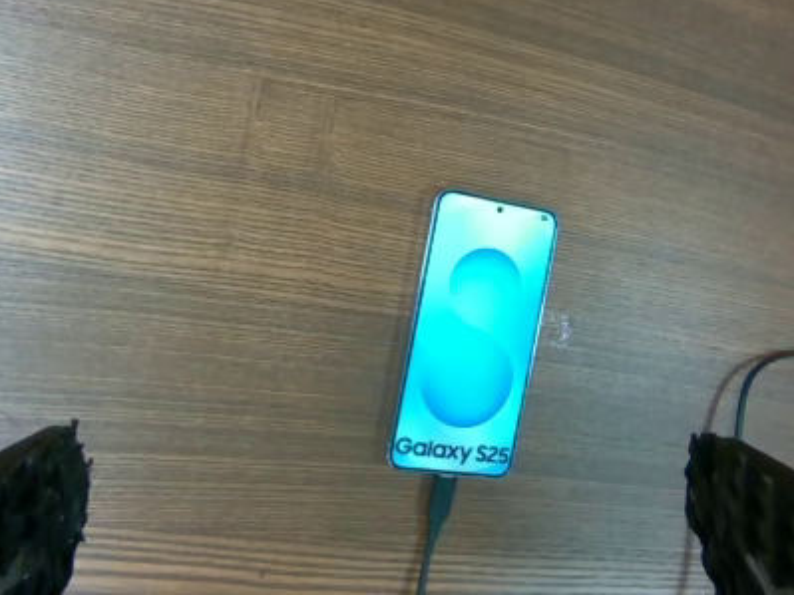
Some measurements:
Q1. Right or left: which way to slide the gripper toward the phone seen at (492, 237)?
A1. right

Q2. How far forward until the jaws are level with the phone (cm)? Leave out the unit.
A2. 23.5

